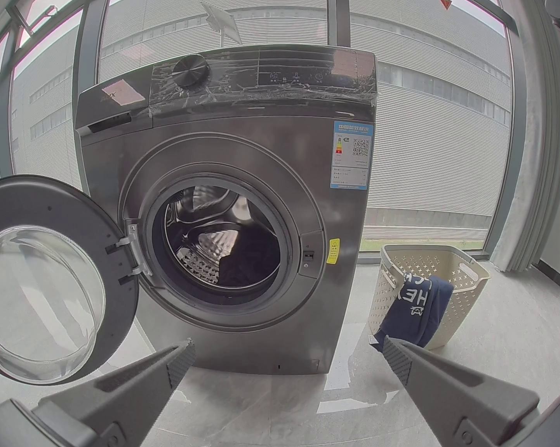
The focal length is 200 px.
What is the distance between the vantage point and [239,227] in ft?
2.15

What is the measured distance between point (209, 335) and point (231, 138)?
482mm

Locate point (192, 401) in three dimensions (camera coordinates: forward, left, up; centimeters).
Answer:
(45.2, 27.4, -53.5)

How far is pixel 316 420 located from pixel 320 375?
155mm

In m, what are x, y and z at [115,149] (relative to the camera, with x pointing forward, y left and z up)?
(0.321, 0.318, 0.150)

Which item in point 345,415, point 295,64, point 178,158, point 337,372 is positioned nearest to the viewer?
point 295,64

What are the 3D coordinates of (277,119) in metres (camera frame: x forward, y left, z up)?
(0.299, 0.005, 0.163)

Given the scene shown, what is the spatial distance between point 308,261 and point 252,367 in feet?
1.37

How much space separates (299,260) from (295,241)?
0.136ft

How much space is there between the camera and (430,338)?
42.5cm

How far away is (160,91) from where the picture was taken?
27.9cm

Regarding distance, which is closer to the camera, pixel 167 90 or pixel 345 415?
pixel 167 90

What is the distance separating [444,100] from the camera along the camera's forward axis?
0.91m

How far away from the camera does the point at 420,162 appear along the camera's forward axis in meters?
1.05

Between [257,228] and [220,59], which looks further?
[257,228]

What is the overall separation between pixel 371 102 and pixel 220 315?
1.774ft

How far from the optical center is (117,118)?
295 mm

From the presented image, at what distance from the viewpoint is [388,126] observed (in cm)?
98.9

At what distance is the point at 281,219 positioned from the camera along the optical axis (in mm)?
363

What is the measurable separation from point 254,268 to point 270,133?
39.8 cm

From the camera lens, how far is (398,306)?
0.47 metres

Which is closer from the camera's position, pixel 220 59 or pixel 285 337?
pixel 220 59

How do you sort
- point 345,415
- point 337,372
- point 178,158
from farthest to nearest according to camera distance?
point 337,372 > point 345,415 > point 178,158
